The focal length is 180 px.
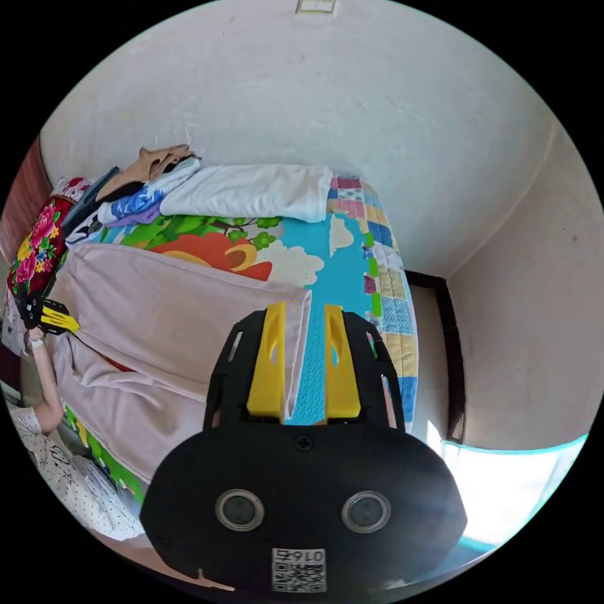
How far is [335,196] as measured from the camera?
1.675 feet

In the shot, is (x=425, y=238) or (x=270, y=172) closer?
(x=270, y=172)

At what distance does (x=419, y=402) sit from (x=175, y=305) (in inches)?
54.11

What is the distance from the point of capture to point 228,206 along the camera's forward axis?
1.276 ft

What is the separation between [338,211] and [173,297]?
47.5 cm

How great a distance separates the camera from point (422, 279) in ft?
4.102

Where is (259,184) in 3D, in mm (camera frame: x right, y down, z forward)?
(-130, -353, 423)

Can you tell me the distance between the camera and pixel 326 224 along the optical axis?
42.6 centimetres

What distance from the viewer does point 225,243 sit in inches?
15.43

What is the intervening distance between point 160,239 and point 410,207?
41.95 inches

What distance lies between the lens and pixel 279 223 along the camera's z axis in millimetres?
430

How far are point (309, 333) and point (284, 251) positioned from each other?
7.71 inches

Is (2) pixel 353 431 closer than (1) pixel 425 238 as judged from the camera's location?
Yes

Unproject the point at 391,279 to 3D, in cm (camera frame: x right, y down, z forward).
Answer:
(20.8, -7.1, 39.7)

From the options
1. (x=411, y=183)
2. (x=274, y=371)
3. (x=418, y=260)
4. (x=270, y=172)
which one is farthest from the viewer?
(x=418, y=260)

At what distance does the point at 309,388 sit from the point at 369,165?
2.728 feet

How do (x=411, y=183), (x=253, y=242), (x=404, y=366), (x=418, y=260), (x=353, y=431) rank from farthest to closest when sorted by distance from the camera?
(x=418, y=260), (x=411, y=183), (x=253, y=242), (x=404, y=366), (x=353, y=431)

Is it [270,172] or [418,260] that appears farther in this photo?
[418,260]

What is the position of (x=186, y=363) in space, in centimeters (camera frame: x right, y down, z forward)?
(-20.3, 9.4, 25.5)

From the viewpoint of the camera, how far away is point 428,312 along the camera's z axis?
1.241m

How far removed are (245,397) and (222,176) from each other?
2.250 ft

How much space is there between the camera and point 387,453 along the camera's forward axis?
41 mm

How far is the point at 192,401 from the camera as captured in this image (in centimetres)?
23.0
